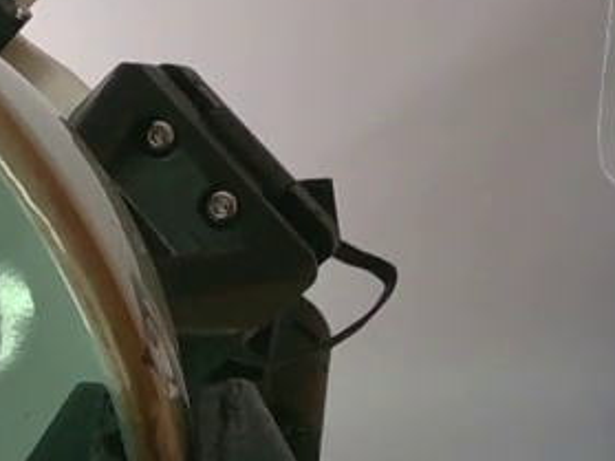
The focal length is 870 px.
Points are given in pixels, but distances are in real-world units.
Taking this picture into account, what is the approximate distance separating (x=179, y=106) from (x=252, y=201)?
2.8cm

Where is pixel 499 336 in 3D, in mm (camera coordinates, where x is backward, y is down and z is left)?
(-736, 81, -148)

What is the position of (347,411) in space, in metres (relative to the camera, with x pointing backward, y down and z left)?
(-0.774, 0.152, -0.030)

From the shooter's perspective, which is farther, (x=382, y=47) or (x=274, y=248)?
(x=382, y=47)

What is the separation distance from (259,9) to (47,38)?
0.590ft

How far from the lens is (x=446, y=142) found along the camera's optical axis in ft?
2.25

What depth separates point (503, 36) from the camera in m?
0.65

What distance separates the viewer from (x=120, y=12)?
2.206ft

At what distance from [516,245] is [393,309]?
10.9cm

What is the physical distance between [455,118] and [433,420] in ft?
0.84

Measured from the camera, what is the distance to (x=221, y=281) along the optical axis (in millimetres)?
183

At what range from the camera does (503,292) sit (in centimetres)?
72.3

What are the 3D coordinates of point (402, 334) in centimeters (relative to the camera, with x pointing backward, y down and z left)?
(-74.4, 8.2, -7.4)

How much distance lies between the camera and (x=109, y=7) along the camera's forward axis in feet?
2.21

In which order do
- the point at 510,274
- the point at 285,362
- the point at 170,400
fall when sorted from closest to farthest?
the point at 170,400 < the point at 285,362 < the point at 510,274

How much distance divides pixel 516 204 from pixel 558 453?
0.704 feet

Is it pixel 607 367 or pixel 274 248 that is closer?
pixel 274 248

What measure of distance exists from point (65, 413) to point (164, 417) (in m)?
0.01

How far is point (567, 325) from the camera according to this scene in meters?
0.73

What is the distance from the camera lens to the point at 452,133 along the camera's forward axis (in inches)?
26.89

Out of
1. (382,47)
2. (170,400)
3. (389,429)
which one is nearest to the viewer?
(170,400)

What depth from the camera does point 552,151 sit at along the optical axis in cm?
68.1
